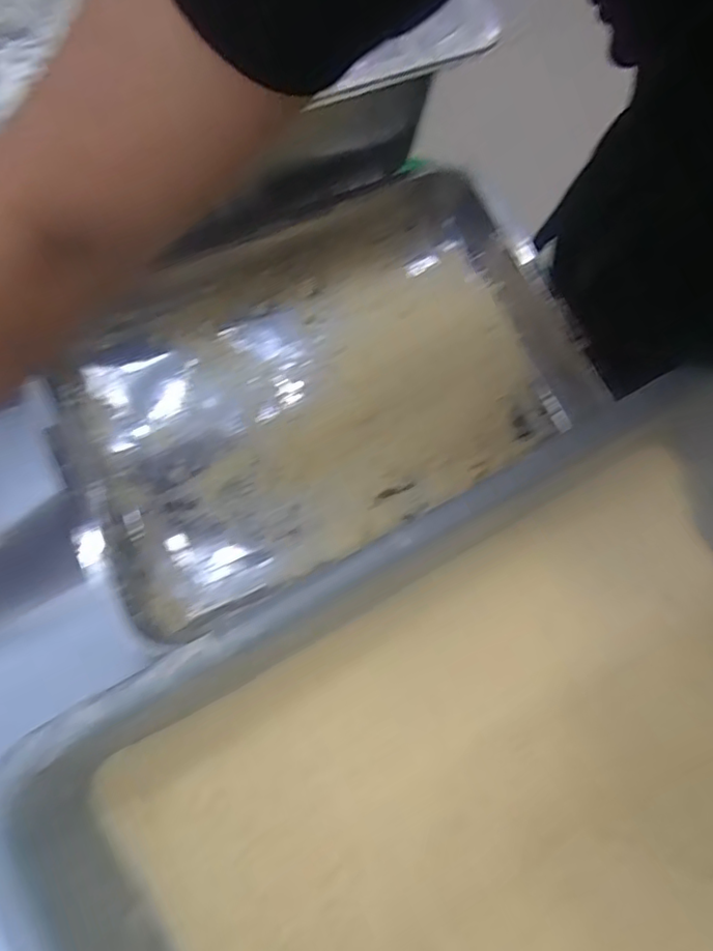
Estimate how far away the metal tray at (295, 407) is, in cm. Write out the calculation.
Opposite edges: (85, 500), (534, 261)
Actual size ≈ 38.8 cm
Size in the image = sqrt((534 - 85)^2 + (500 - 261)^2) = 509 px
Focal length ≈ 620 px
Depth = focal length * actual size / size in the image = 620 * 38.8 / 509 = 47.3 cm
